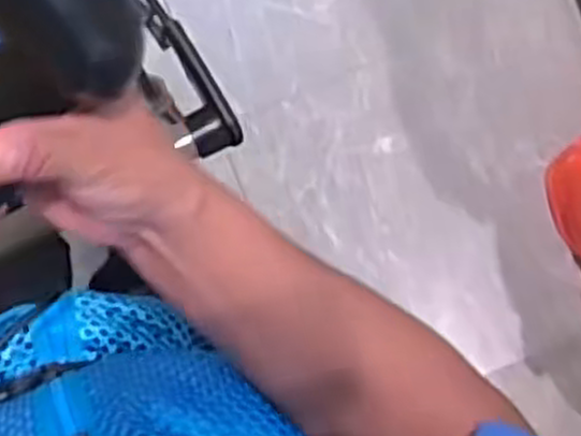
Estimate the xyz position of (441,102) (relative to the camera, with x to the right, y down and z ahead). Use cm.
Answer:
(24.7, -19.4, 145.0)

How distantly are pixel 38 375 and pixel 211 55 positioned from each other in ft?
3.088

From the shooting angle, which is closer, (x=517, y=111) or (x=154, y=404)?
(x=154, y=404)

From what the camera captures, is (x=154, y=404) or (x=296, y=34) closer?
(x=154, y=404)

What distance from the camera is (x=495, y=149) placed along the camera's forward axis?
1.479 metres

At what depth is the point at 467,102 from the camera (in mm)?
1461

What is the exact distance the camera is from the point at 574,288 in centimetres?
151.0

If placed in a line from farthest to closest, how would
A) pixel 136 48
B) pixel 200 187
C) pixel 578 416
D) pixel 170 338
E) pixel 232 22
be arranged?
pixel 578 416
pixel 232 22
pixel 170 338
pixel 200 187
pixel 136 48

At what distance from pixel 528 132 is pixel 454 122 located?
0.129 metres

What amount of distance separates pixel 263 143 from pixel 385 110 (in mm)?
209

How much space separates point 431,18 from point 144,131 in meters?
1.131

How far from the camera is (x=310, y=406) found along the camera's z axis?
452 mm

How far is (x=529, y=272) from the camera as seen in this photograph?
1.502 m

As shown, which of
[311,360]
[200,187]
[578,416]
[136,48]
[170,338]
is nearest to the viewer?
[136,48]

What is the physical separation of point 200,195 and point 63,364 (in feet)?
0.558

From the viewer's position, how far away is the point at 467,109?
1462mm

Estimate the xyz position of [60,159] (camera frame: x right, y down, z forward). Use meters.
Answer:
(-0.092, -0.023, 0.332)

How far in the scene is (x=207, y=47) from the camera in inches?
53.49

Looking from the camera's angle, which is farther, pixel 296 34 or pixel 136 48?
pixel 296 34

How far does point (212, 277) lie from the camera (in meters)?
0.413

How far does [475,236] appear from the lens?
4.863ft

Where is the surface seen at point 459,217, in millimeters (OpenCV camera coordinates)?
(277, -3, 1478)

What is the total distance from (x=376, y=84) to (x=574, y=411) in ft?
2.115
